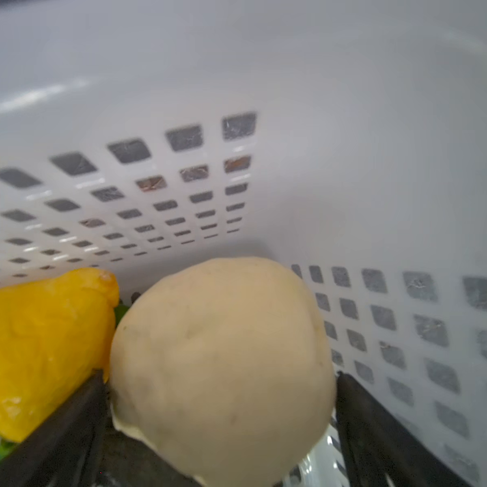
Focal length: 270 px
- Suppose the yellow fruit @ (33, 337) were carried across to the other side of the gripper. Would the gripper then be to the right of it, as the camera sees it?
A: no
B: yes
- A
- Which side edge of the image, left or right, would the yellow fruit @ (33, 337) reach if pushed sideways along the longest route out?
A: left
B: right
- B
